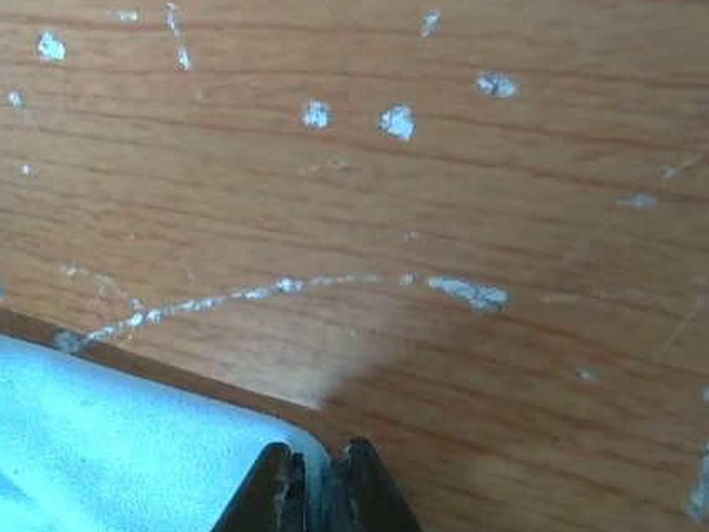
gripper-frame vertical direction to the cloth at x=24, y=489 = down
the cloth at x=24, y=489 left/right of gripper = left
